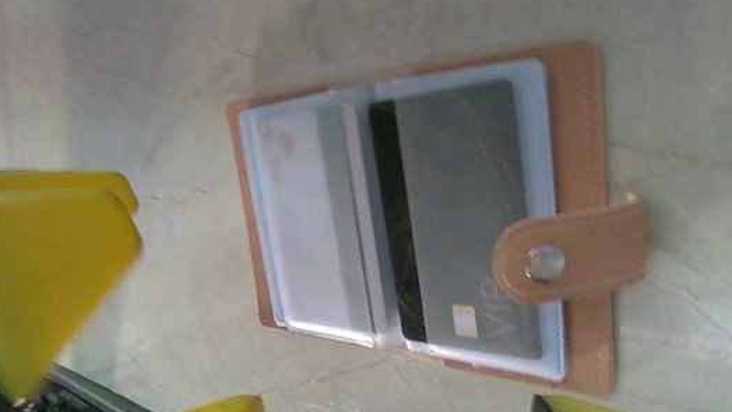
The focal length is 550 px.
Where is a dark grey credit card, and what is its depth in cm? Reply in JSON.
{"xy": [447, 151], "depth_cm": 17.1}
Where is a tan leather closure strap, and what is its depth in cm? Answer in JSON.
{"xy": [581, 253], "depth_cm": 12.9}
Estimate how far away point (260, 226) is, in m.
0.238
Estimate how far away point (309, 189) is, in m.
0.211
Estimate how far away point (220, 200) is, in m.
0.271
